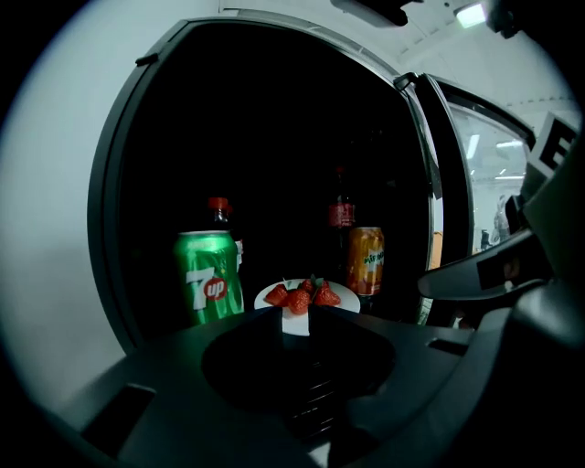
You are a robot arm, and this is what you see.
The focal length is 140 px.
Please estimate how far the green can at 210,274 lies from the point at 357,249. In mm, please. Estimated: 197 mm.
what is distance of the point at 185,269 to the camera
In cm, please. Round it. It's about 9 cm away.
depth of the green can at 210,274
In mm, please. 99 mm, roughly.
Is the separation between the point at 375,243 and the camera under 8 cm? no
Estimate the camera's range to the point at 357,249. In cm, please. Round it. Depth: 20 cm.
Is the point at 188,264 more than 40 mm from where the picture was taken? yes
